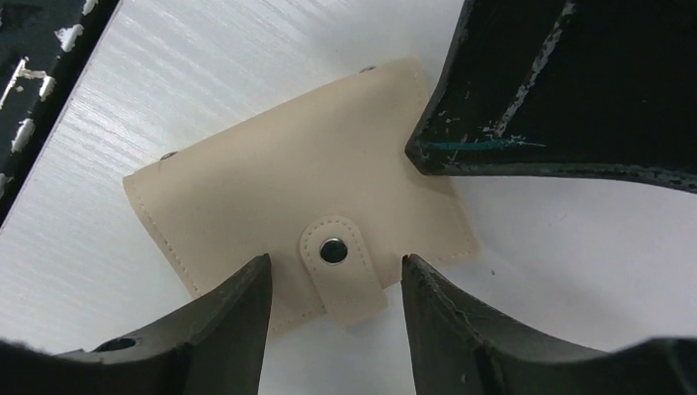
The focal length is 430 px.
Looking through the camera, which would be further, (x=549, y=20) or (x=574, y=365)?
(x=549, y=20)

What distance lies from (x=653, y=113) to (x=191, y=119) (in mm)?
127

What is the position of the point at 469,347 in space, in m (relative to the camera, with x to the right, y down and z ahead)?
(0.021, 0.026, 0.074)

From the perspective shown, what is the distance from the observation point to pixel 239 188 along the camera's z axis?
13.9 cm

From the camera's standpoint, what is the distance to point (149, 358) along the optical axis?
0.194 ft

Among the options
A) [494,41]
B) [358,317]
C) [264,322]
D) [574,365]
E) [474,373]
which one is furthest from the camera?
[358,317]

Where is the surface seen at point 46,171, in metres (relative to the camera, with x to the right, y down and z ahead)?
(-0.098, -0.008, 0.136)

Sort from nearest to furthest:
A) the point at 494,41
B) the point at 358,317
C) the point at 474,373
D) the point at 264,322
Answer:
the point at 474,373 < the point at 494,41 < the point at 264,322 < the point at 358,317

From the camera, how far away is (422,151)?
13.7 centimetres

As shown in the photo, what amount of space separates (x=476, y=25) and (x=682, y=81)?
4.6cm

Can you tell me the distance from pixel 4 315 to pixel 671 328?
297 millimetres

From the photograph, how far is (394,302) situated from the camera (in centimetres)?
17.6

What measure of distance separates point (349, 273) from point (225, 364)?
6.8cm

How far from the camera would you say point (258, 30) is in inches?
5.64

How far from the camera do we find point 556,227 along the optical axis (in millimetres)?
189

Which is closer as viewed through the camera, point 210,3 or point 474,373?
point 474,373

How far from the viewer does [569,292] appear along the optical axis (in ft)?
0.65

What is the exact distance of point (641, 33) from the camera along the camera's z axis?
0.257ft

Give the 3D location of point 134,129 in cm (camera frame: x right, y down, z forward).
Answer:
(-7.0, -2.2, 14.0)

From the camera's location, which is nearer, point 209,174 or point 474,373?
point 474,373

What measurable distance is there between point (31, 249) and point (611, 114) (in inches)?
6.71

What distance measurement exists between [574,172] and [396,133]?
66mm

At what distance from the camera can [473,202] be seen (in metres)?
0.18
